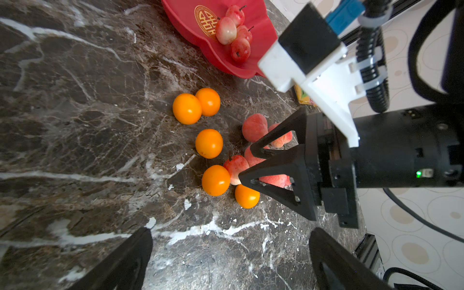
Prompt: For alignment with the red fruit bowl at (192, 15), is a left correction of the hand required? Answer yes or no.
Response: yes

Prompt: Looking at the image, is the peach at (253, 128) situated on the gripper's left or right?
Response: right

Prompt: How far in the gripper's pointing direction does the peach at (253, 128) lie beyond the fingertips (mm)?
Response: around 160mm

Prompt: Robot, how far up or down in your own frame do you need to shift to line up with the red fruit bowl at (192, 15) (mm)?
Response: up 142mm

